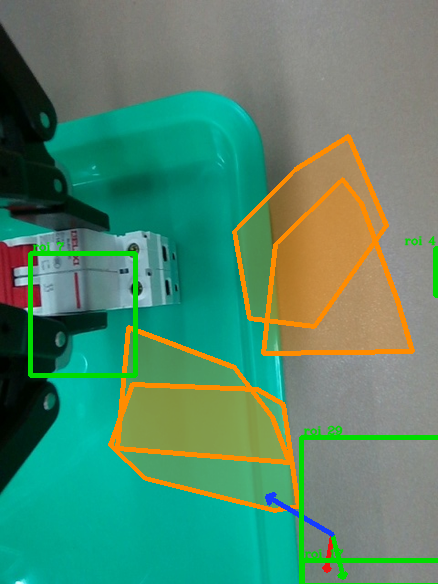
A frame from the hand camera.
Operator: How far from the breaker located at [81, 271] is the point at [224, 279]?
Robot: About 8.0 cm.
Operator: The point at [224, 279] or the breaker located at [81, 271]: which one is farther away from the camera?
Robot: The point at [224, 279].
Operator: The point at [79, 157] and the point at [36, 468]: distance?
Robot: About 20.3 cm.
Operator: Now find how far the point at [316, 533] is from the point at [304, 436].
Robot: About 5.2 cm.
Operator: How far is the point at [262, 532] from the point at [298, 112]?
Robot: About 22.0 cm.
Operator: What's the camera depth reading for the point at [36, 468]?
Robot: About 23.4 cm.
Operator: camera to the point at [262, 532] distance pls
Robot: About 18.0 cm.
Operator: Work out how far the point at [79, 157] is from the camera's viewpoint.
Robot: About 20.4 cm.
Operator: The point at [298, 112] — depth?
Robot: About 18.6 cm.
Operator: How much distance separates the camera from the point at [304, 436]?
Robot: About 18.7 cm.
